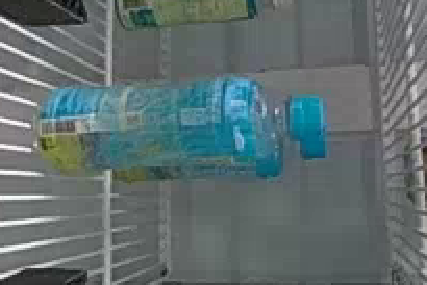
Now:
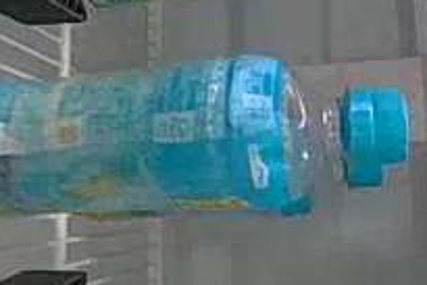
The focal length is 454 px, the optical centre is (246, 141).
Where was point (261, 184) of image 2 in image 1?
[240, 147]
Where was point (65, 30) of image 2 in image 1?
[108, 48]
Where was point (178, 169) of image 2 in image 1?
[195, 140]
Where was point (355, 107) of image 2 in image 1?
[292, 106]
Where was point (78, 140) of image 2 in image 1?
[138, 123]
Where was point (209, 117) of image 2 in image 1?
[213, 111]
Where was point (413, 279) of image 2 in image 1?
[359, 231]
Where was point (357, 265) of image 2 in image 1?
[318, 221]
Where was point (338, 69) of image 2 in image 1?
[306, 73]
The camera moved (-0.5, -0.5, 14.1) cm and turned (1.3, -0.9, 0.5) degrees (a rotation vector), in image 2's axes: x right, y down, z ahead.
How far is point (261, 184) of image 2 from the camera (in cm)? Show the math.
Match in image 1: (240, 147)
Lens distortion: small
Without the rotation = (240, 147) rotated by (-1.3, 0.9, -0.5) degrees = (247, 157)
Disparity in y = 157 − 184 = -27 px
Pixels from centre = 157 − 141 = 16 px
Depth = (focal length × move down − pixels from centre × move ahead) / disparity = (454 × (-0.5) − 16 × 14.1) / (-27) = (-227 − 225.6) / (-27) = -452.6 / (-27) = 16.8 cm
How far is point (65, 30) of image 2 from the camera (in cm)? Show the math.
Match in image 1: (108, 48)
Lens distortion: small
Without the rotation = (108, 48) rotated by (-1.3, 0.9, -0.5) degrees = (116, 60)
Disparity in x = 116 − 65 = 51 px
Pixels from centre = 116 − 246 = -130 px
Depth = (focal length × move right − pixels from centre × move ahead) / disparity = (454 × (-0.5) − (-130) × 14.1) / 51 = (-227 − (-1833)) / 51 = 1606 / 51 = 31.5 cm
